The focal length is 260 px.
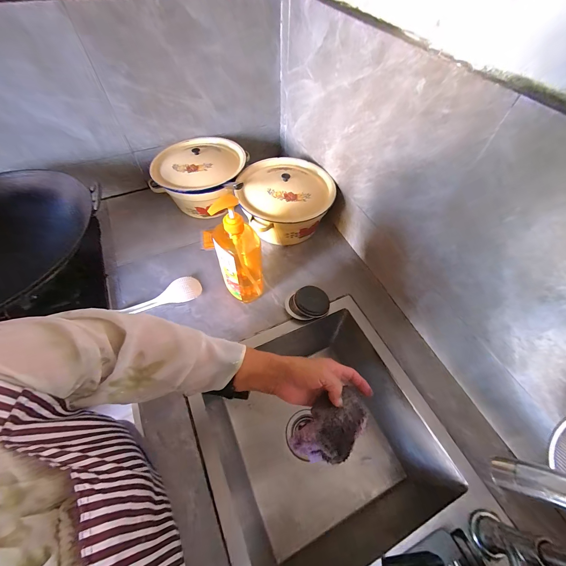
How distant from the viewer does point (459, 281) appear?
0.447m

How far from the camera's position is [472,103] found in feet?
1.119

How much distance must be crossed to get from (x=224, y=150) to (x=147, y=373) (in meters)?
0.614

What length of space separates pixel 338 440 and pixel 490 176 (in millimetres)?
404

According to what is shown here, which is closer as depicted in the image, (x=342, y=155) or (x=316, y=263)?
(x=342, y=155)

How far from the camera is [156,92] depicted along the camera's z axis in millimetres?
621

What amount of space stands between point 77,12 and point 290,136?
0.511m

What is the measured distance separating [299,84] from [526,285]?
25.76 inches

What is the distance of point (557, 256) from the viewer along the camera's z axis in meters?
0.314

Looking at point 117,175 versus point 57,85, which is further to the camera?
point 117,175

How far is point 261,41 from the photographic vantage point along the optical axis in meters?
0.633

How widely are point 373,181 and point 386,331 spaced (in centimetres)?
32.7

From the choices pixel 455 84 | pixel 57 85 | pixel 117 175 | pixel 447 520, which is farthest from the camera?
pixel 117 175

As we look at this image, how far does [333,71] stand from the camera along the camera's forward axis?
0.545 m

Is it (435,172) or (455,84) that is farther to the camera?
(435,172)

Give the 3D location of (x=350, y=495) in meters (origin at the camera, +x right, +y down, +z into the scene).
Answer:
(0.149, 0.472, 0.583)

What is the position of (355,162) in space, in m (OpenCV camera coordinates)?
(0.161, -0.268, 0.584)

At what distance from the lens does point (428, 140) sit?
1.353ft

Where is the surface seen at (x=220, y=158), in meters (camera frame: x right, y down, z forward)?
(-0.162, -0.322, 0.679)

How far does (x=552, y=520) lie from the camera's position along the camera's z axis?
384 millimetres

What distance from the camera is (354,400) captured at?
1.157 ft

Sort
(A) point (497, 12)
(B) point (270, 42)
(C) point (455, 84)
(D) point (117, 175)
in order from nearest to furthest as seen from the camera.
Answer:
(A) point (497, 12) < (C) point (455, 84) < (B) point (270, 42) < (D) point (117, 175)

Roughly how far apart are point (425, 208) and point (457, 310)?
18.9cm
